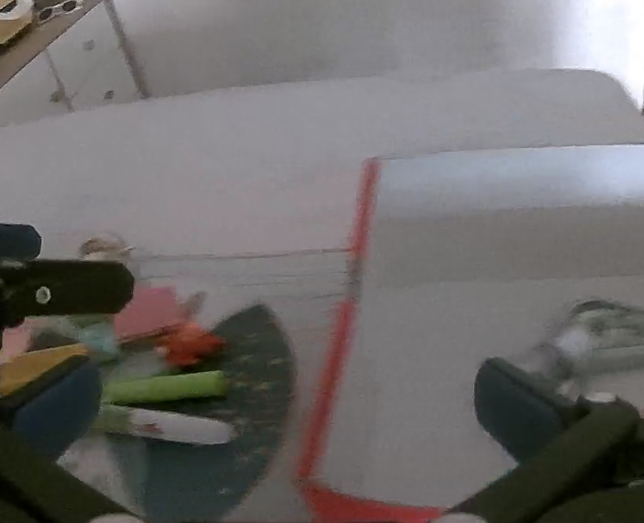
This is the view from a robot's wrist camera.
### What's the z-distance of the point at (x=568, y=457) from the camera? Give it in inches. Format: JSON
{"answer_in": 2.9}

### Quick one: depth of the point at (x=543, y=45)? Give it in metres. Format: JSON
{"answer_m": 1.180}

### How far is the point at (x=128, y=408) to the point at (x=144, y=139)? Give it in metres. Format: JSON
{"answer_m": 0.381}

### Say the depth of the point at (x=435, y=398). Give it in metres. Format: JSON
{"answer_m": 0.330}

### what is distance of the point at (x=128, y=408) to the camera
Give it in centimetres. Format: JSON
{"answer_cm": 35.1}

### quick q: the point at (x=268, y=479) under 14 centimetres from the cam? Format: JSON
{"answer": false}

